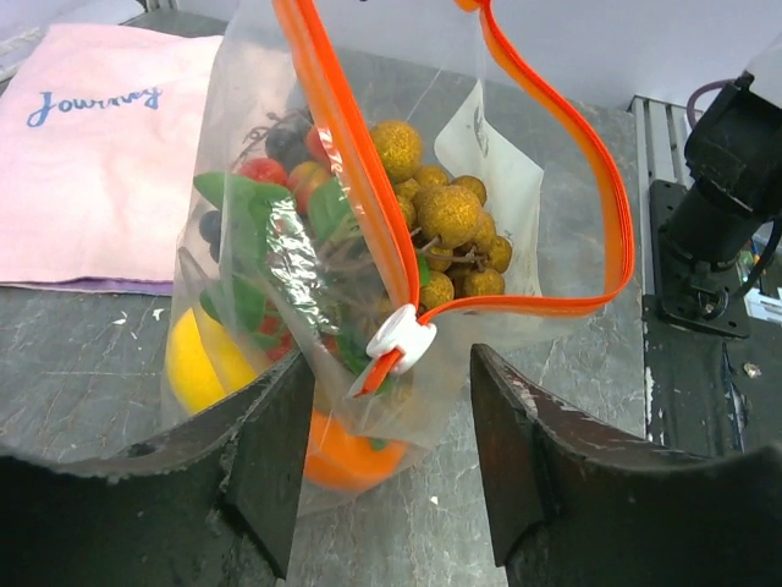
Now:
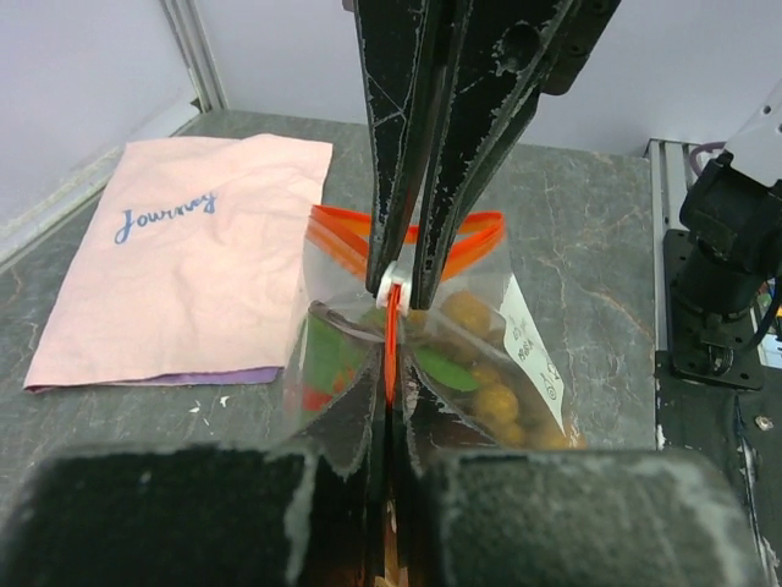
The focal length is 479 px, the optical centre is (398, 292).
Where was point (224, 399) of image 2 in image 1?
[157, 312]
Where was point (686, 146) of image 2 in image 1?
[669, 107]
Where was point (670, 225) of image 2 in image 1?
[655, 177]
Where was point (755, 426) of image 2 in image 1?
[744, 372]
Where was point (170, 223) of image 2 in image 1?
[101, 113]
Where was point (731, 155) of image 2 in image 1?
[751, 78]
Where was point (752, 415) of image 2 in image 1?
[740, 362]
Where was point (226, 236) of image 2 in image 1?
[171, 136]
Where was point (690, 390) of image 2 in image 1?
[678, 335]
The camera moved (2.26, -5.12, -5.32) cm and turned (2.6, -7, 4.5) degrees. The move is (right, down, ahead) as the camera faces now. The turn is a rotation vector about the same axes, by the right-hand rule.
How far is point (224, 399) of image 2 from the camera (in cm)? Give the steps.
In image 1: (157, 312)
Lens distortion: small
Corrected for the turn = (157, 312) rotated by (-2.6, 7, -4.5) degrees = (229, 348)
Disparity in y = 348 - 399 = -51 px
Pixels from centre = 348 - 292 = 56 px
Depth = (focal length * move down - pixels from centre * move ahead) / disparity = (479 * (-5.12) - 56 * (-5.32)) / (-51) = (-2452.48 - (-297.92)) / (-51) = -2154.56 / (-51) = 42.2 cm
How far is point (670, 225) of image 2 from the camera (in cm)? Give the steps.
In image 1: (655, 177)
Lens distortion: small
Corrected for the turn = (655, 177) rotated by (-2.6, 7, -4.5) degrees = (722, 169)
Disparity in y = 169 - 225 = -56 px
Pixels from centre = 169 - 292 = -123 px
Depth = (focal length * move down - pixels from centre * move ahead) / disparity = (479 * (-5.12) - (-123) * (-5.32)) / (-56) = (-2452.48 - 654.36) / (-56) = -3106.84 / (-56) = 55.5 cm
